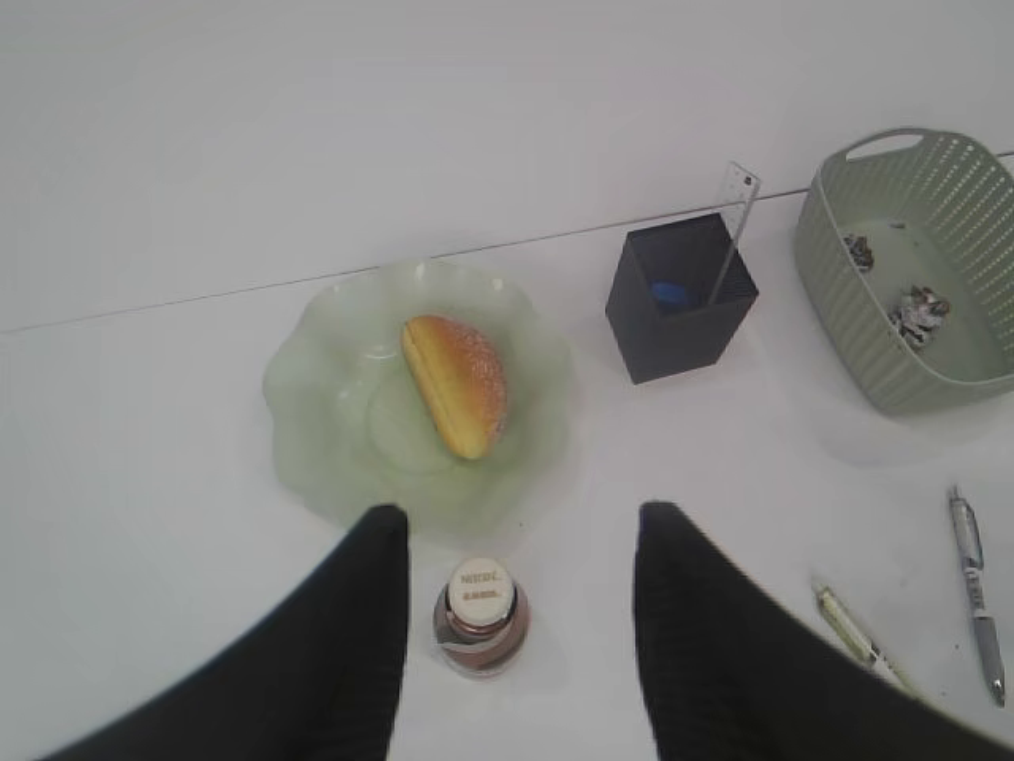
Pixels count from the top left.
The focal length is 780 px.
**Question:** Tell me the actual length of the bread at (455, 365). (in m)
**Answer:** close to 0.105 m

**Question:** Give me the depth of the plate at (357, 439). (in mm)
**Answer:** That's 575 mm.

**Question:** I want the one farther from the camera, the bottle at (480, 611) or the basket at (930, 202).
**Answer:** The basket is the more distant one.

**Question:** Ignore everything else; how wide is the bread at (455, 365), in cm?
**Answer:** My estimate is 5.9 cm.

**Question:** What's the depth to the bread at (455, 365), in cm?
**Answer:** Somewhere near 54.2 cm.

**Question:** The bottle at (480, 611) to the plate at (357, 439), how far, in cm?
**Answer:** Looks like 23.1 cm.

